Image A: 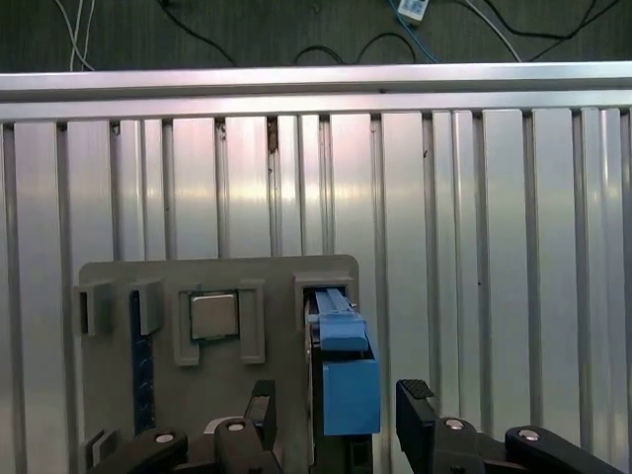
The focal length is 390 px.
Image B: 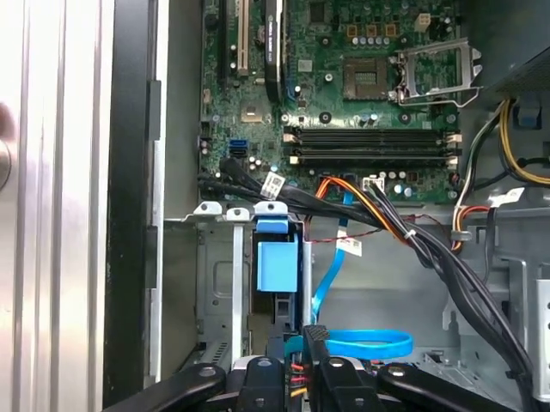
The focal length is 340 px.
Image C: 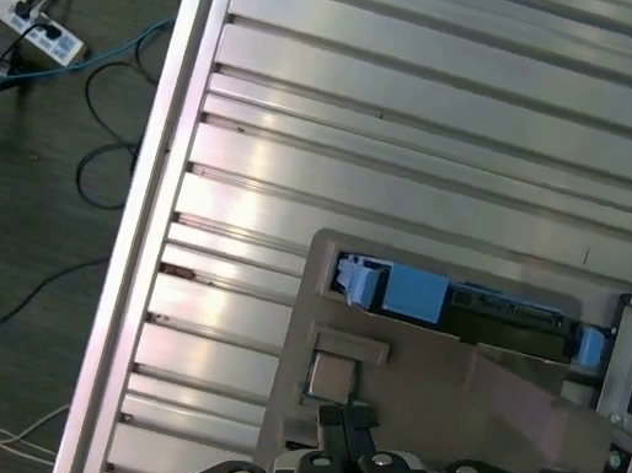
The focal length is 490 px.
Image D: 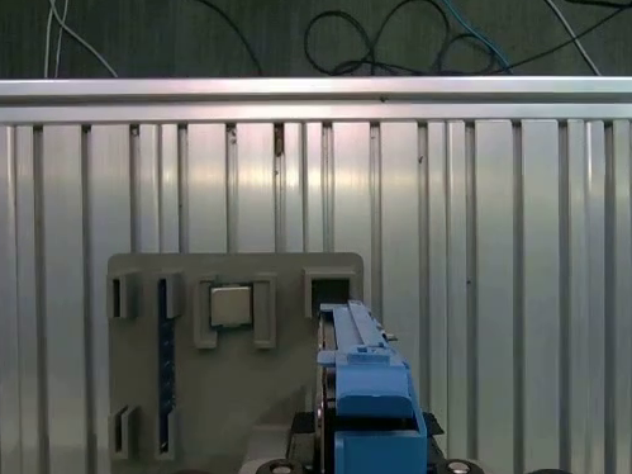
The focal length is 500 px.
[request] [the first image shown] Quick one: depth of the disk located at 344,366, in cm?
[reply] 14.0 cm
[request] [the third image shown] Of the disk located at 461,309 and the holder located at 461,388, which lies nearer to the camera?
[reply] The disk
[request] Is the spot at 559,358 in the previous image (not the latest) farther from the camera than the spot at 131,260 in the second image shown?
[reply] Yes
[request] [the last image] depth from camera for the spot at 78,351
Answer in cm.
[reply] 41.9 cm
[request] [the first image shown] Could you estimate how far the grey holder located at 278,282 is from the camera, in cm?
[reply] 29.0 cm
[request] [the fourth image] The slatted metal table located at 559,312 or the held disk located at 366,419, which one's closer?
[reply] The held disk
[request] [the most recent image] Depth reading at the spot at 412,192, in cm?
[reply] 42.0 cm
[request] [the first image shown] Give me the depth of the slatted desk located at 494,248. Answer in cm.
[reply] 30.6 cm
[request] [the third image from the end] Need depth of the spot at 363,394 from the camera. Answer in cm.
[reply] 9.1 cm
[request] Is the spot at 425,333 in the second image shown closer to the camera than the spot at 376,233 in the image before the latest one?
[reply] Yes
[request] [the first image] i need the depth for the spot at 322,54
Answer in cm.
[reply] 114.4 cm
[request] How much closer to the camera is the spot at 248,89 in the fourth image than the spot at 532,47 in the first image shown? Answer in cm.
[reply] 75.7 cm
